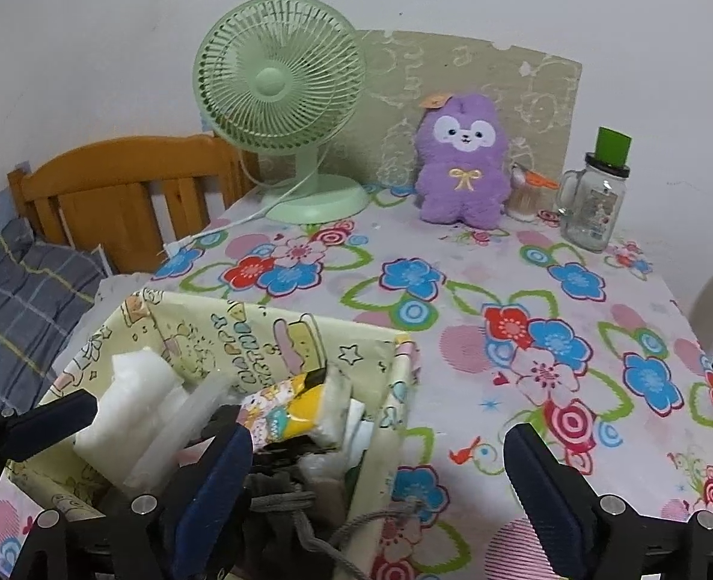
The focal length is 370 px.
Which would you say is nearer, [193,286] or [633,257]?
[193,286]

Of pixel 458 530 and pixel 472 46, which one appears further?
pixel 472 46

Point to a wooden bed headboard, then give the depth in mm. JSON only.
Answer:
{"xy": [128, 188], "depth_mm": 734}

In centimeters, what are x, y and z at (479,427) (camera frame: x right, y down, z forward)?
(9.2, 10.2, 25.3)

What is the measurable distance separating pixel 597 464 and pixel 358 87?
0.46 meters

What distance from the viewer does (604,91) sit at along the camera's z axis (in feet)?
1.50

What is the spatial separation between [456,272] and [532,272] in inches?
4.02

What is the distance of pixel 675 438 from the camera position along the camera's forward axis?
0.22 metres

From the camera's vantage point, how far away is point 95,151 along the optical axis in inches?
26.89

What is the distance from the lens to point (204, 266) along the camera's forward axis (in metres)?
0.45

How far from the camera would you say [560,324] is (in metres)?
0.35

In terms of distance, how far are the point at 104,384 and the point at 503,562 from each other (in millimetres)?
279

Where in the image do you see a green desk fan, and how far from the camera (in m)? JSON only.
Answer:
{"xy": [284, 98], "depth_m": 0.391}

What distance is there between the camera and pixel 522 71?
487 millimetres

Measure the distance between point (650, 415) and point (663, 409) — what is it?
0.072 feet

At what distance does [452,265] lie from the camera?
1.430ft

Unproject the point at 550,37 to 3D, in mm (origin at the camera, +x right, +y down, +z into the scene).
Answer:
(301, -423, 436)

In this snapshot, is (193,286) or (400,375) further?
(193,286)

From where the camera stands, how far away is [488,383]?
28.7 cm
